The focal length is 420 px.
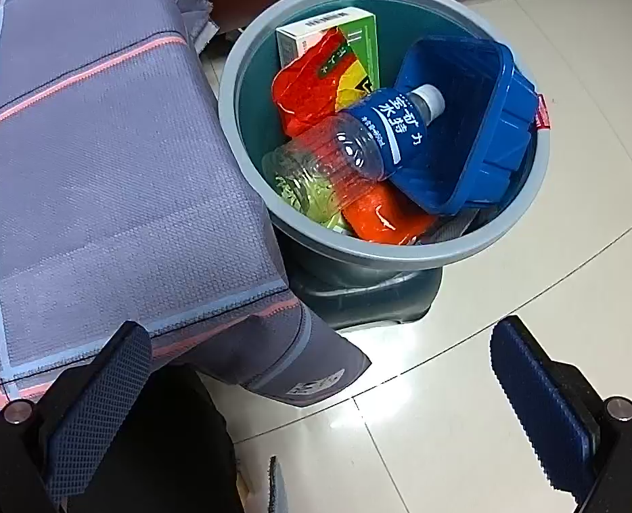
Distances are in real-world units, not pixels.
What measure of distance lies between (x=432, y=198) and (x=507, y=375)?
0.191m

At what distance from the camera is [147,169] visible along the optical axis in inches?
7.27

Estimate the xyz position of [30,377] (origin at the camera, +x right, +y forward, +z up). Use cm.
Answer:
(-13.4, 15.7, -6.1)

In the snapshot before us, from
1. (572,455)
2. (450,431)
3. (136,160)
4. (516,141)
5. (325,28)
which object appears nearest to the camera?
(572,455)

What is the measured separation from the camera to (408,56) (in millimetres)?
321

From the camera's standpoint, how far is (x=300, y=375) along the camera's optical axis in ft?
0.845

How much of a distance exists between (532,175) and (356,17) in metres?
0.176

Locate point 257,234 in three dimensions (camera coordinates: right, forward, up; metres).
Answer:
(-0.026, 0.181, 0.009)

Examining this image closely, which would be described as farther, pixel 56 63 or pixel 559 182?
pixel 559 182

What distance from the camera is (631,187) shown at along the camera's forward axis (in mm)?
722

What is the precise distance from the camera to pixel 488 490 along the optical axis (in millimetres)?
584

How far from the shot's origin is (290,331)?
20.4cm

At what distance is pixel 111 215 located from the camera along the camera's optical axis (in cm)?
17.8

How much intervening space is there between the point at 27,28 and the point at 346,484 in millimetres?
693

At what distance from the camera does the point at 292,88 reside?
27.5 cm

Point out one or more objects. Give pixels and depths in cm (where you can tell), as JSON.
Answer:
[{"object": "blue tub", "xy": [469, 124]}, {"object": "grey-blue trash bin", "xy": [246, 151]}, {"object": "plastic bottle", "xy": [361, 144], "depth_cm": 28.7}]

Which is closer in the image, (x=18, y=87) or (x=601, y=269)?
(x=18, y=87)

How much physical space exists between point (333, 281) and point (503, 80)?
0.309 metres
